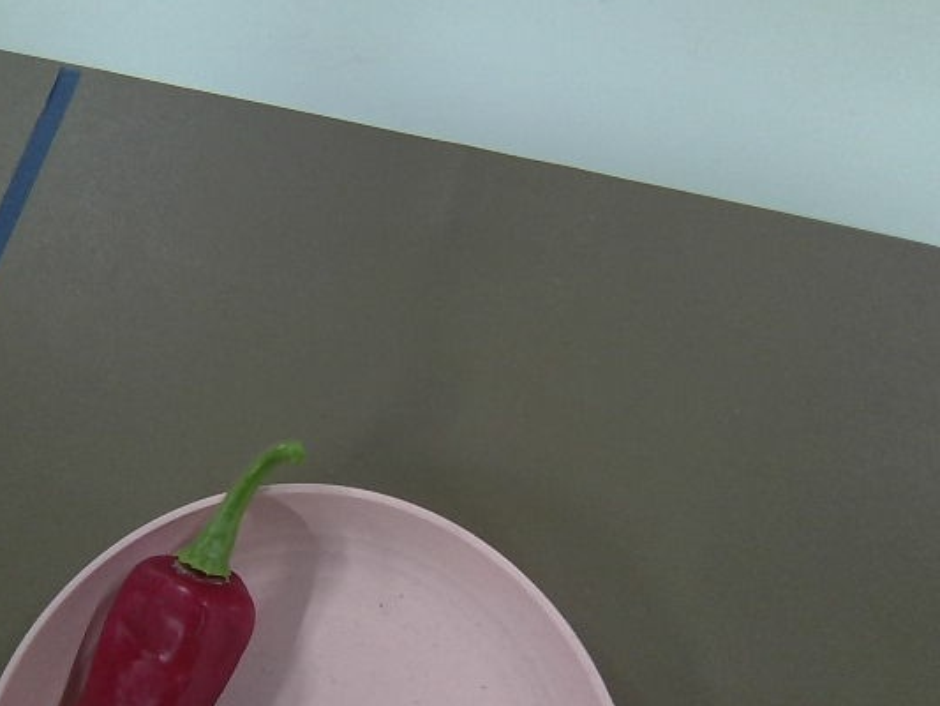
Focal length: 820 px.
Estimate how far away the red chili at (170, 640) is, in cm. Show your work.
Real size ≈ 4.1 cm
Edges: (108, 615), (234, 667)
Apparent size = √((234 − 108)² + (667 − 615)²) = 136 px
Distance from the camera = focal length × real size / apparent size = 820 × 4.1 / 136 = 24.7 cm
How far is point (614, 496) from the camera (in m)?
0.28
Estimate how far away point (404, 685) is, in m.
0.26
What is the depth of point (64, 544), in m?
0.30
